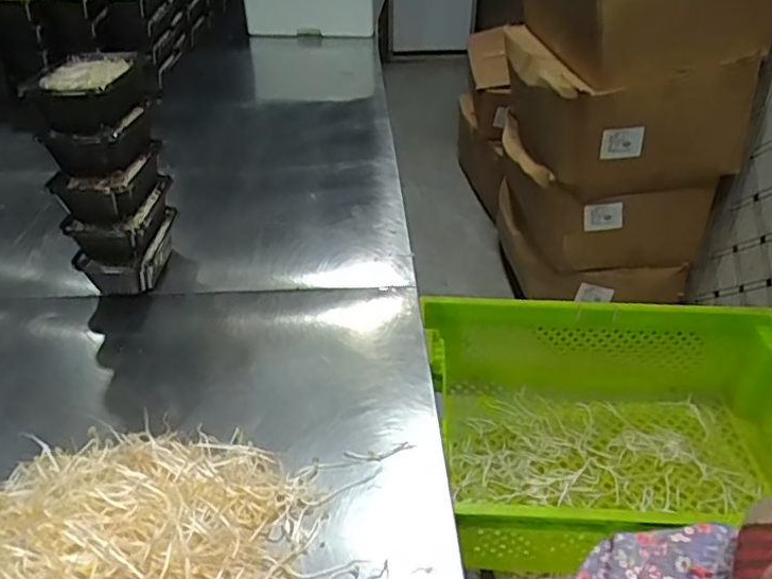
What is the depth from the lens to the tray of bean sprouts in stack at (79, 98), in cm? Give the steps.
Edge pixels: (43, 121), (147, 66)
True span across the line of sight ≈ 16.3 cm
Apparent span = √((147 - 43)² + (121 - 66)²) = 118 px
Focal length ≈ 640 px
Depth = focal length · true span / apparent span = 640 · 16.3 / 118 = 88.4 cm
